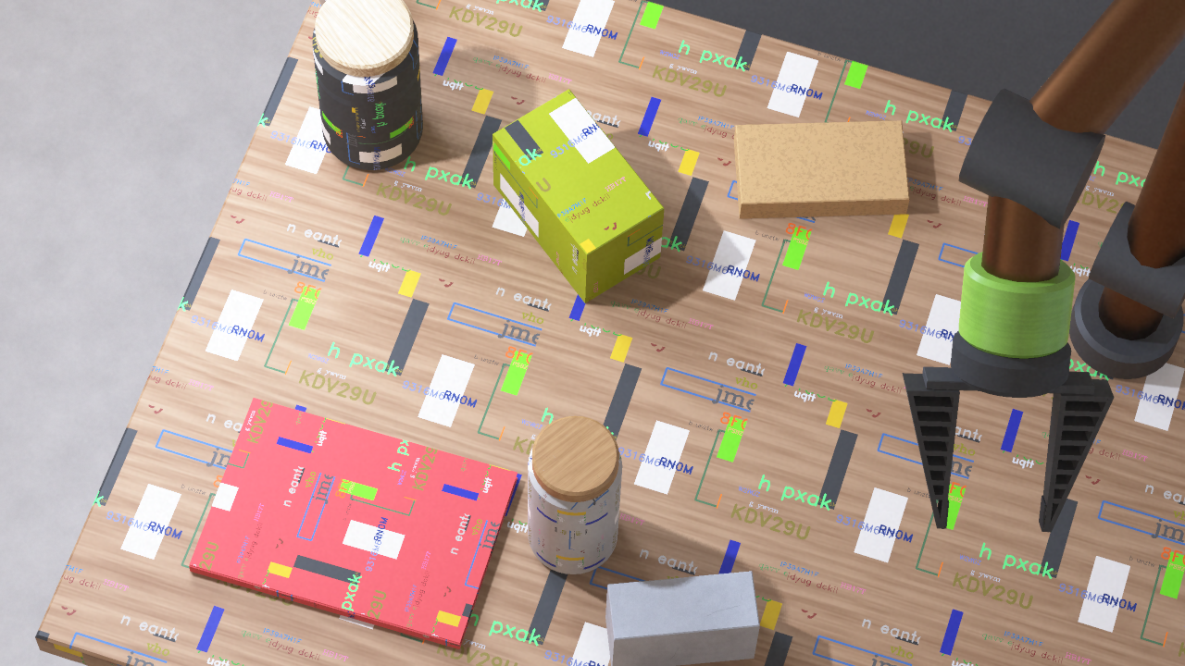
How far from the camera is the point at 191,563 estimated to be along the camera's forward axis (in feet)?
7.464

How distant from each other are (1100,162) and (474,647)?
2.018ft

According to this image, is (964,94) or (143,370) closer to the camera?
(964,94)

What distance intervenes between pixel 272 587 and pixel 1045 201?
0.680 meters

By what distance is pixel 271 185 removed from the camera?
2.423 metres

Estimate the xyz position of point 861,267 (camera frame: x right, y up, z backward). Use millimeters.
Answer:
(201, 49, -2401)

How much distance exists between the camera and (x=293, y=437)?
2320 millimetres

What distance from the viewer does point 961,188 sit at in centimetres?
243.3

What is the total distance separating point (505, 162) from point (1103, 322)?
45.3cm

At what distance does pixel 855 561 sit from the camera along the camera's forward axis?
2.297m

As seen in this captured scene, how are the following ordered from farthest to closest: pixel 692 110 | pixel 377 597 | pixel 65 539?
pixel 65 539, pixel 692 110, pixel 377 597

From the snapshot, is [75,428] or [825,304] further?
[75,428]

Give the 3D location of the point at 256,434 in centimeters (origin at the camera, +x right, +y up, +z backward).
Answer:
(-24.3, -7.3, -232.0)

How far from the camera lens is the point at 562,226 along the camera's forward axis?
2.327m

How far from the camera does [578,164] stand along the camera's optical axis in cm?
234.5

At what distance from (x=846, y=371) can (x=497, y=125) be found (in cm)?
33.1

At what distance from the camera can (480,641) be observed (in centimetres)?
226.5

